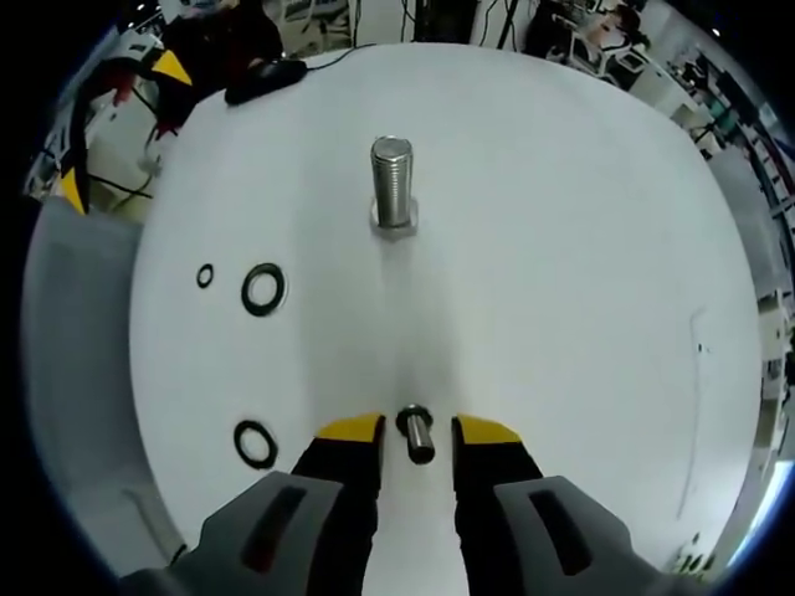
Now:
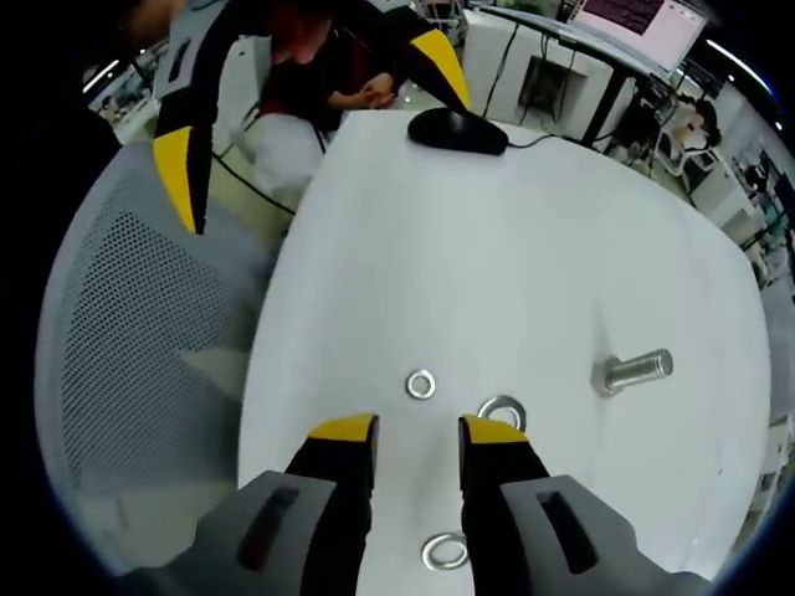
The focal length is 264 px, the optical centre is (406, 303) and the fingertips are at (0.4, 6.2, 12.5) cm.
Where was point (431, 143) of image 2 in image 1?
[241, 99]
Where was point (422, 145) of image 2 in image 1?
[236, 105]
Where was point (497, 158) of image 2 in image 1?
[295, 86]
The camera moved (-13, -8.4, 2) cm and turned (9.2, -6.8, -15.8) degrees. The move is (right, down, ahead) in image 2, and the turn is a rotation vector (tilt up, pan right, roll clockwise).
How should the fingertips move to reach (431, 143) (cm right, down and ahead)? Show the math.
Same point in image 1: (241, 99)
Lens distortion: too large to triangulate
Depth by eye: about 23.8 cm
Right of the camera: about 2.6 cm
Down from the camera: about -16.7 cm
Offset = (right, down, depth) - fingertips = (2.6, -16.7, 23.8) - (0.4, 6.2, 12.5) = (2.2, -22.9, 11.3) cm
If I closed now, would that point be between the fingertips? no
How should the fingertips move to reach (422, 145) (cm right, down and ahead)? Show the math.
Same point in image 1: (236, 105)
Lens distortion: too large to triangulate
Depth by eye: about 24.5 cm
Right of the camera: about 1.7 cm
Down from the camera: about -16.8 cm
Offset = (right, down, depth) - fingertips = (1.7, -16.8, 24.5) - (0.4, 6.2, 12.5) = (1.3, -23.0, 12.0) cm
If I closed now, would that point be between the fingertips? no
